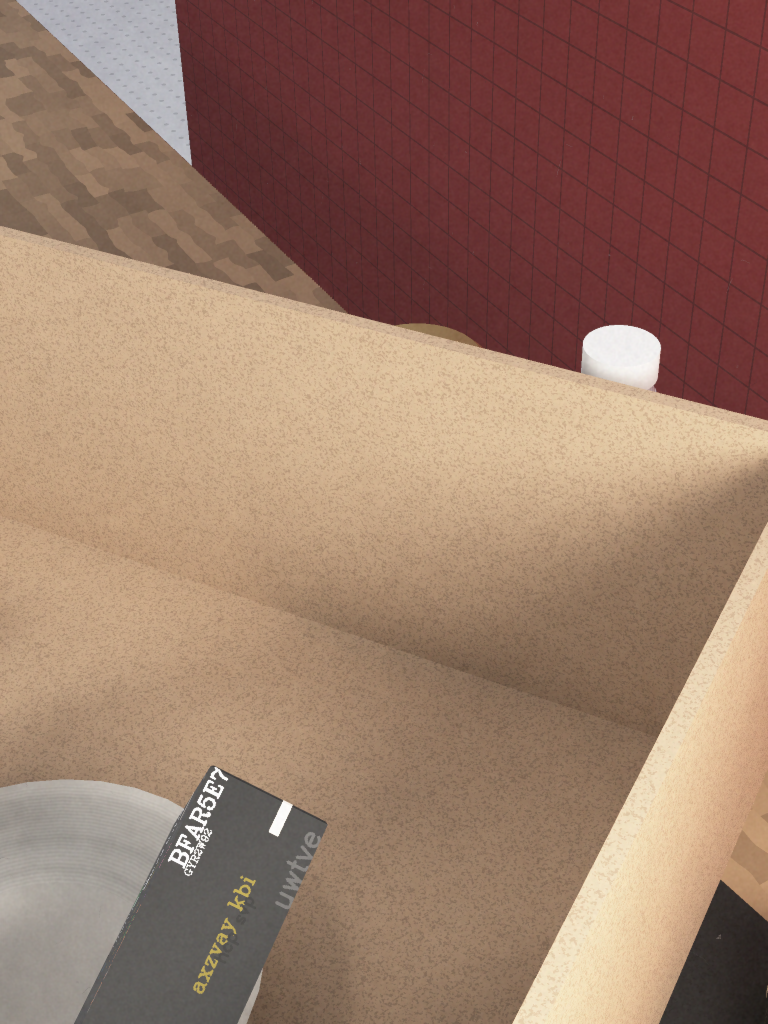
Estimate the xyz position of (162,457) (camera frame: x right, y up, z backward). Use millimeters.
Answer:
(-100, 25, -718)

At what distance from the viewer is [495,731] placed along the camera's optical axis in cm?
67.7

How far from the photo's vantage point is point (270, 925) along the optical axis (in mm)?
450

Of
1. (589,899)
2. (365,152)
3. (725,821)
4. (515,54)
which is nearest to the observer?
(589,899)

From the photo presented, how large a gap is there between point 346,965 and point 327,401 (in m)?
0.222

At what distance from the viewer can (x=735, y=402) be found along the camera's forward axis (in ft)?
3.093

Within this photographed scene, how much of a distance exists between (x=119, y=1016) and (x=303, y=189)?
106.3 cm

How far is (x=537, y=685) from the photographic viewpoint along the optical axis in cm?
68.9

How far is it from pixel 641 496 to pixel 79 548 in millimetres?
305

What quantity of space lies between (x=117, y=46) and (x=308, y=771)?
3136mm

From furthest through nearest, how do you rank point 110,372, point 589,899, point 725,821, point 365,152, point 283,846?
point 365,152, point 110,372, point 725,821, point 283,846, point 589,899

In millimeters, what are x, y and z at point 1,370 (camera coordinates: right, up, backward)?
(-177, 66, -735)

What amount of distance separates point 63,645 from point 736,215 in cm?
44.2

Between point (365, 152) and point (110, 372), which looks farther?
point (365, 152)

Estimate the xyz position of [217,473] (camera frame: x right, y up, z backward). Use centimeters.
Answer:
(-7.4, 1.7, -70.7)

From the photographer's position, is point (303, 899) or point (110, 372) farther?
point (110, 372)

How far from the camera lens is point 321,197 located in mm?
1378

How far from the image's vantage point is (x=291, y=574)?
72.2 cm

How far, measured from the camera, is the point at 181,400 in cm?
69.0

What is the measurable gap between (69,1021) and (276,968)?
76mm

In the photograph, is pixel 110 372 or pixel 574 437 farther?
pixel 110 372

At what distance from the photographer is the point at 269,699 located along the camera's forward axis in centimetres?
69.5

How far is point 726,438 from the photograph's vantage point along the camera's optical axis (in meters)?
0.569
